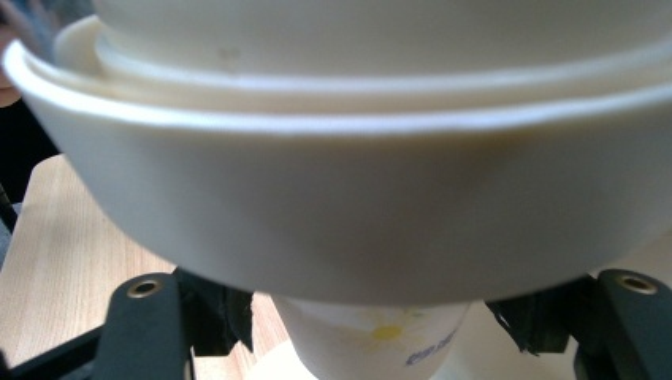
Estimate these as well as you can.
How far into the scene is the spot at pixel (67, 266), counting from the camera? ~25.7 cm.
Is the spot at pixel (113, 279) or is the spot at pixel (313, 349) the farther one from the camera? The spot at pixel (113, 279).
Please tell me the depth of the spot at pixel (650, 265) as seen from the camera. ~24.8 cm.
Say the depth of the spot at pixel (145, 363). ~4.9 cm.
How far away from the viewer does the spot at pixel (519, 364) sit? ~19.3 cm.
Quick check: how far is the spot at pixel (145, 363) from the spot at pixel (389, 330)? ~4.4 cm.
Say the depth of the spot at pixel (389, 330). ~7.1 cm.
